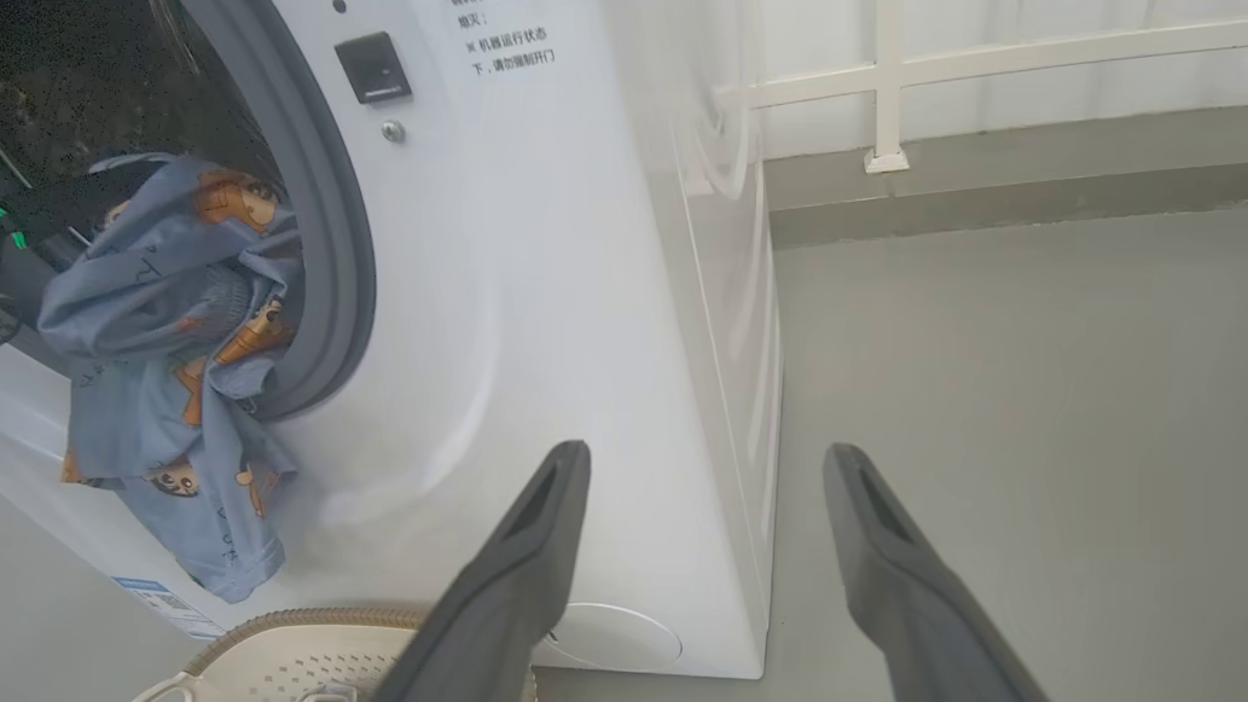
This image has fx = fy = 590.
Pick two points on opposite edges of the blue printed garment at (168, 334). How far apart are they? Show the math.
Real size ~ 23.3 cm
Edge pixels: (162, 545), (174, 155)
Size in the image = sqrt((174 - 162)**2 + (545 - 155)**2) = 390 px
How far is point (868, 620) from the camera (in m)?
0.084
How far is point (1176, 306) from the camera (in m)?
0.733
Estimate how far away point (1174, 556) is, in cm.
48.4
